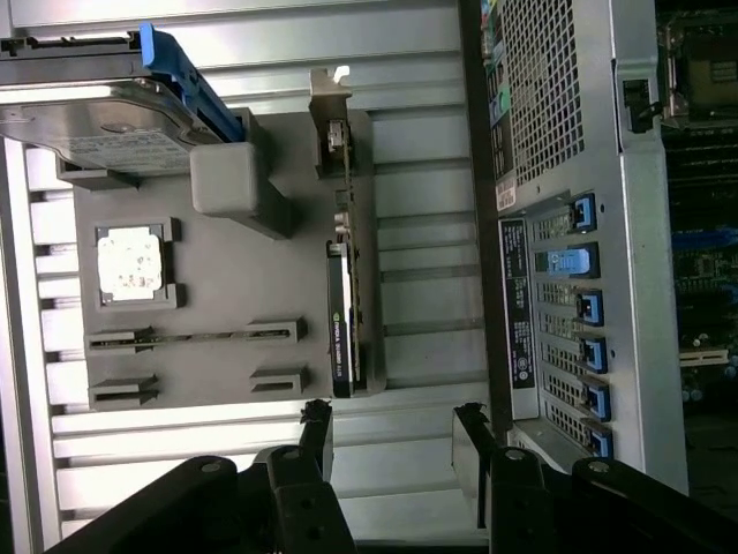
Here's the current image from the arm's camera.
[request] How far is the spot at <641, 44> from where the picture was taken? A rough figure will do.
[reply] About 0.17 metres.
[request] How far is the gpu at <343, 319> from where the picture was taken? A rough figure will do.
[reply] About 0.26 metres.
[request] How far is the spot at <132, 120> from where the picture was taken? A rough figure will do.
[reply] About 0.21 metres.
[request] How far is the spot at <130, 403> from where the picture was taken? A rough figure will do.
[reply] About 0.31 metres.
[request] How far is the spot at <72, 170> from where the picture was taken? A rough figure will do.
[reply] About 0.30 metres.
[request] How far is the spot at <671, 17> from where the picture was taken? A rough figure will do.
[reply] About 0.31 metres.
